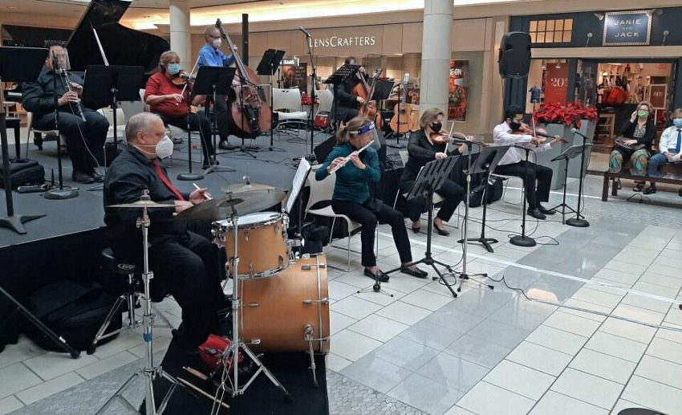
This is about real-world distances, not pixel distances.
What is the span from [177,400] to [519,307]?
8.45ft

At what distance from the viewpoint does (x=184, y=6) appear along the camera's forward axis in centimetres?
1293

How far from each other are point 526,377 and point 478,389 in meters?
0.33

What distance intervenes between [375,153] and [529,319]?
184cm

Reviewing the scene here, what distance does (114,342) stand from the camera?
3.67 m

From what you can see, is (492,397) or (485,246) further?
(485,246)

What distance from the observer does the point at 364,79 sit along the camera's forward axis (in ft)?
27.4

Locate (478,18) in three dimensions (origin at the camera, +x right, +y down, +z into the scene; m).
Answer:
(2.95, -4.05, 12.52)

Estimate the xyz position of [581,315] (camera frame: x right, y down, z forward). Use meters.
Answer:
(1.74, 0.79, 4.23)

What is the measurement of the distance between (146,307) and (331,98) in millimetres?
7752

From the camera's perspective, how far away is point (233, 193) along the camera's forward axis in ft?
8.73

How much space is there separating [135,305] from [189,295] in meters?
0.94

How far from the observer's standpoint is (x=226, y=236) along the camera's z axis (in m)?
3.02

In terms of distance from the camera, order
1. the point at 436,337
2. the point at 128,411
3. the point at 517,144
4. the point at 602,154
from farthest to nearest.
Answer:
the point at 602,154
the point at 517,144
the point at 436,337
the point at 128,411

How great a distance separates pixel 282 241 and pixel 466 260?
2652 mm

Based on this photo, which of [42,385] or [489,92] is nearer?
[42,385]

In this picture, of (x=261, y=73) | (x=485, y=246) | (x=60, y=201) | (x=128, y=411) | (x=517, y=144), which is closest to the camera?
(x=128, y=411)

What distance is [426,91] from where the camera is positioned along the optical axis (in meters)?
9.45

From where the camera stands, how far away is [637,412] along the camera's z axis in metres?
2.94

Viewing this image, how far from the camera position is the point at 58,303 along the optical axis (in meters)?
3.57

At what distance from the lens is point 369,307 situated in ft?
14.2

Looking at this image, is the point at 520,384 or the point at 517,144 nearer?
the point at 520,384

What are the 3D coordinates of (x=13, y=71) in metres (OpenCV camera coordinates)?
(-2.27, -0.94, 4.05)
